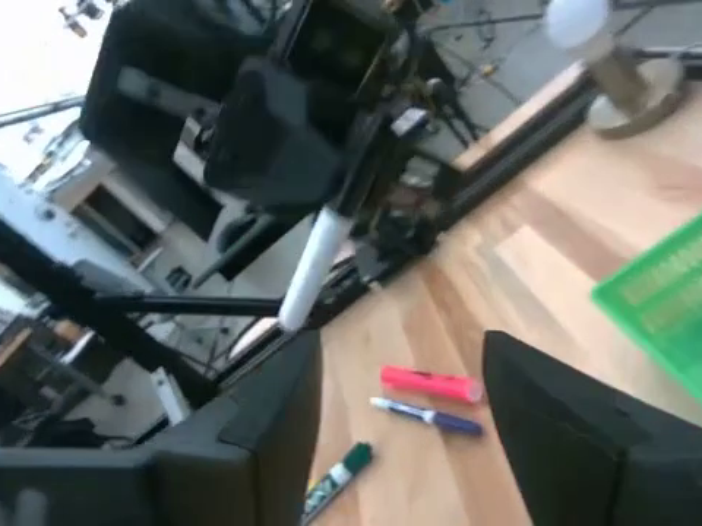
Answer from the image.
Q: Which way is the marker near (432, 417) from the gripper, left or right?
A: Right
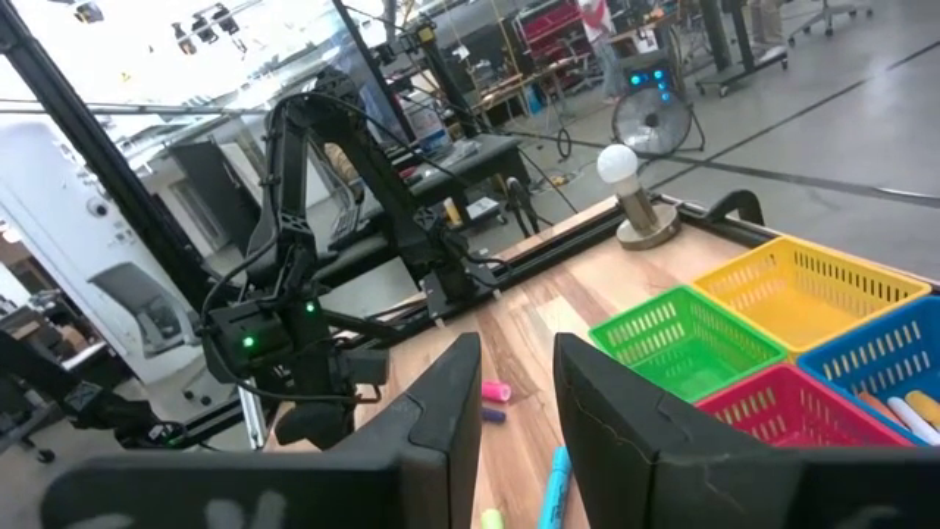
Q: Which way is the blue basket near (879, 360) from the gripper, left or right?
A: Right
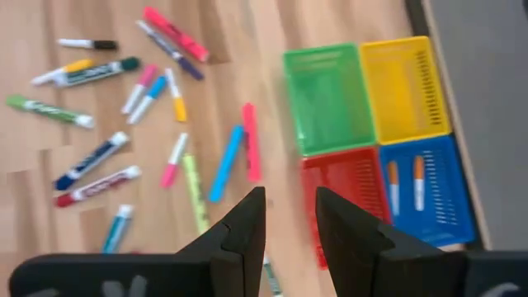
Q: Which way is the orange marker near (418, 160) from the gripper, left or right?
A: Right
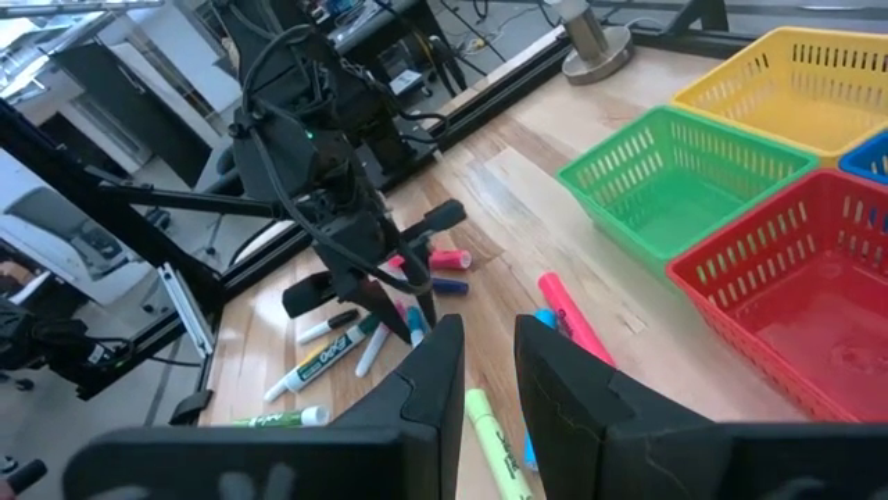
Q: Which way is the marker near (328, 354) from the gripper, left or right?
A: Left
